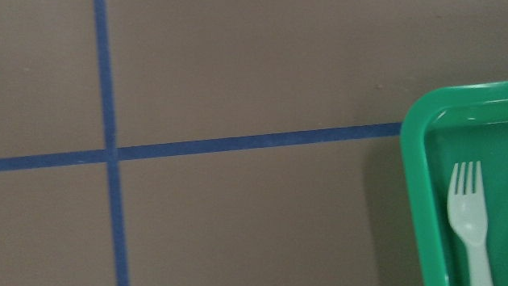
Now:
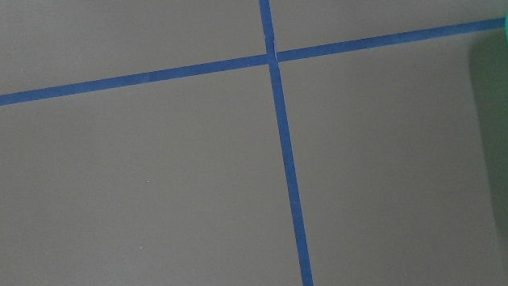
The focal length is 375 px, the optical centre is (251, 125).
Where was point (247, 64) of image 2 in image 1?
[79, 160]
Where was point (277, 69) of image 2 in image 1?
[116, 167]
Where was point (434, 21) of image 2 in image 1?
[319, 121]
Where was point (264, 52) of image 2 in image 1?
[102, 147]
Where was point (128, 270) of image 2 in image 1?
out of view
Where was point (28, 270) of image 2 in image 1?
out of view
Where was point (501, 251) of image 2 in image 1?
out of view
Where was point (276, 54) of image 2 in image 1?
[115, 150]
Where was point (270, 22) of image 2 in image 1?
[113, 109]
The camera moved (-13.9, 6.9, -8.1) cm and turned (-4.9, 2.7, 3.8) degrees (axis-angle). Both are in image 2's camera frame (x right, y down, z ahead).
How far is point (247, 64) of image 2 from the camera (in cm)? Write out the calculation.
Match in image 1: (79, 160)
Lens distortion: small
With the camera's turn undone = (79, 160) rotated by (4.9, -2.7, -3.8) degrees = (60, 140)
Shift in x = 60 - 247 = -187 px
Pixels from centre = 60 - 251 = -191 px
Depth = (focal length · move right - pixels from centre · move ahead) / shift = (375 · (-13.9) - (-191) · (-8.1)) / (-187) = (-5212.5 - 1547.1) / (-187) = -6759.6 / (-187) = 36.1 cm
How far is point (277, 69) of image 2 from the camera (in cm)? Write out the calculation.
Match in image 1: (116, 167)
Lens distortion: small
With the camera's turn undone = (116, 167) rotated by (4.9, -2.7, -3.8) degrees = (99, 145)
Shift in x = 99 - 277 = -178 px
Pixels from centre = 99 - 251 = -152 px
Depth = (focal length · move right - pixels from centre · move ahead) / shift = (375 · (-13.9) - (-152) · (-8.1)) / (-178) = (-5212.5 - 1231.2) / (-178) = -6443.7 / (-178) = 36.2 cm
